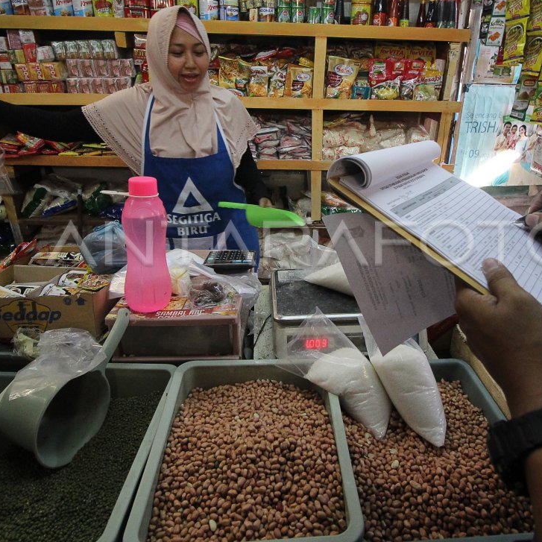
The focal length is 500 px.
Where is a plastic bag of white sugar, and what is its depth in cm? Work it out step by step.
Location: (410, 386)
Edge pixels: (362, 318), (443, 443)
Span in pixels = sqrt((443 - 362)**2 + (443 - 318)**2) = 149 px
Actual span ~ 20.7 cm
Depth = focal length * actual span / span in pixels = 500 * 20.7 / 149 = 69.5 cm
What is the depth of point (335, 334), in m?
0.79
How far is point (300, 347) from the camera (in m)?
0.77
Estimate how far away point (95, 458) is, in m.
0.63
